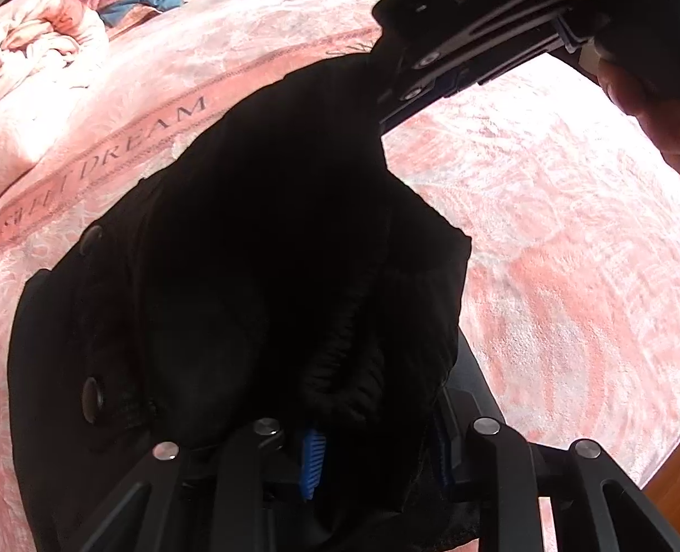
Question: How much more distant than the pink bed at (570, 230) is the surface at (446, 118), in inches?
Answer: 3.1 inches

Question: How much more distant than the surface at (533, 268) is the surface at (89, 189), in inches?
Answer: 4.7 inches

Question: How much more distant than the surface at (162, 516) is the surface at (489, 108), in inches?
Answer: 10.2 inches

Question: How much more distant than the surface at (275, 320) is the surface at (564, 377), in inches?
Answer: 2.3 inches

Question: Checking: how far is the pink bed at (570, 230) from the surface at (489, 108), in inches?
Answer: 6.7 inches

